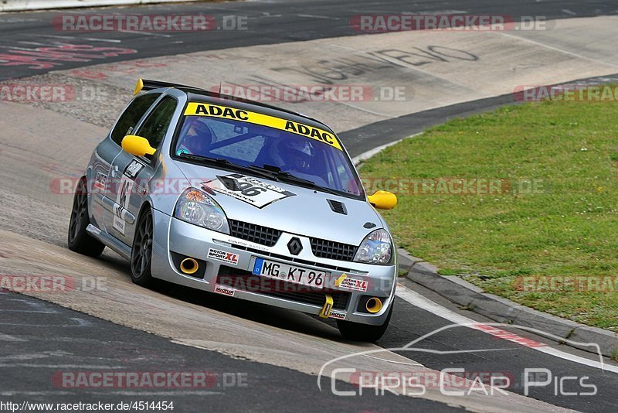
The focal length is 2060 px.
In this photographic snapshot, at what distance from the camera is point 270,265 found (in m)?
14.5

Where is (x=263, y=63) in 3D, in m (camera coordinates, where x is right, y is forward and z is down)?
(-1.03, 46.81, -3.24)

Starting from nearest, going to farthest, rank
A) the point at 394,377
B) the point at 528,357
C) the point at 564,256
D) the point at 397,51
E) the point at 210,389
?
the point at 210,389 < the point at 394,377 < the point at 528,357 < the point at 564,256 < the point at 397,51

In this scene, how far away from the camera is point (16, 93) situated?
36000mm

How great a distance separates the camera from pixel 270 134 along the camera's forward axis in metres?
17.3

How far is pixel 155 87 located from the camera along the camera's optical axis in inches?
792

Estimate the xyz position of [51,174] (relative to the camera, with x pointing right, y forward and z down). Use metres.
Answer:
(-3.46, 27.59, -0.43)

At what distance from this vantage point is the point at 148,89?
20.0m

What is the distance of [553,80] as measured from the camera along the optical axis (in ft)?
159

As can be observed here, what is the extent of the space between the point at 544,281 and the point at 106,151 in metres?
4.38

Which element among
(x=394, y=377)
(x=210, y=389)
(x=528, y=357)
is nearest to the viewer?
(x=210, y=389)

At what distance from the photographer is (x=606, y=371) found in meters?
15.2

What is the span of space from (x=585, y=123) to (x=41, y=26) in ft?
65.1

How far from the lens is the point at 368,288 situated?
597 inches

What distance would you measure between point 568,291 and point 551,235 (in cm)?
398

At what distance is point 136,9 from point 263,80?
17962 mm

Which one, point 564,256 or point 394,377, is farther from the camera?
point 564,256

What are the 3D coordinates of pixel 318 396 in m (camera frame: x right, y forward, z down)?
(0.05, 10.87, 1.00)

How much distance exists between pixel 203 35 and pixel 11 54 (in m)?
10.7

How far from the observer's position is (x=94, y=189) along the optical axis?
18.9 m

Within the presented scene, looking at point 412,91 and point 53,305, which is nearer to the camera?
point 53,305

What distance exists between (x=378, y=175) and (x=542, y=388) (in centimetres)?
1705

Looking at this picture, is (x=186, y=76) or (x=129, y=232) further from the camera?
(x=186, y=76)
